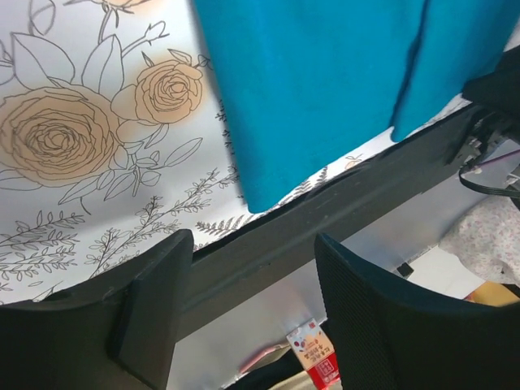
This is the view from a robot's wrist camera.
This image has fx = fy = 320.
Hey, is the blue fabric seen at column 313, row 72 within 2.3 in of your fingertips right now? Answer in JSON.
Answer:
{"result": false}
